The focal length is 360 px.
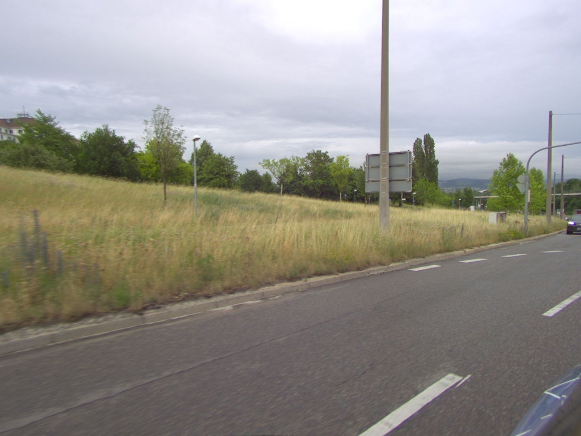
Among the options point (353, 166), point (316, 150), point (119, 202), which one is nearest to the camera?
point (119, 202)

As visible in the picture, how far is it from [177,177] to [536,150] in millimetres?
46136

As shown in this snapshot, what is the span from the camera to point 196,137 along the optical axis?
54.1 ft

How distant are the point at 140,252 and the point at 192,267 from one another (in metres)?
1.62

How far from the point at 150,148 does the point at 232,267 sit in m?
15.0

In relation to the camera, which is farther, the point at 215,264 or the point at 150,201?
the point at 150,201

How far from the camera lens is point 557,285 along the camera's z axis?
25.9ft

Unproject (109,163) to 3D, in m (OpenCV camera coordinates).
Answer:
(-26.34, -7.66, 50.64)

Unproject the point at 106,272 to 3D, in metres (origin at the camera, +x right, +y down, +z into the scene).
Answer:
(-2.89, 0.82, 5.49)

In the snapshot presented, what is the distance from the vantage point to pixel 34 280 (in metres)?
4.91

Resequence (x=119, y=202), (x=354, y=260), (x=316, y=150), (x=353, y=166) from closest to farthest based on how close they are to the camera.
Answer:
1. (x=354, y=260)
2. (x=119, y=202)
3. (x=353, y=166)
4. (x=316, y=150)

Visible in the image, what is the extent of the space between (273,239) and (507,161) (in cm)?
4375

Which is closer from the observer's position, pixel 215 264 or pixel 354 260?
pixel 215 264

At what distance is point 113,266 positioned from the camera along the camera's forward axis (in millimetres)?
5401

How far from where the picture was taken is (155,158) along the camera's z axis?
19.6 metres

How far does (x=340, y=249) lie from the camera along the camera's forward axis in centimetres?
968

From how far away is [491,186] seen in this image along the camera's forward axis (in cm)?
4507

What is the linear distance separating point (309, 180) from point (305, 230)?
63.0 metres

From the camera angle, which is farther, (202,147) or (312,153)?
(312,153)

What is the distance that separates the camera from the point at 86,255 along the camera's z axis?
5650mm

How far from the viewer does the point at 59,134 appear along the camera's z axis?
49741mm

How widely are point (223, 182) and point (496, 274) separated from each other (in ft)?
142

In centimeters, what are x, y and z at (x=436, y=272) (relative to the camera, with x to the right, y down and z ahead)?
(369, 134, 946)
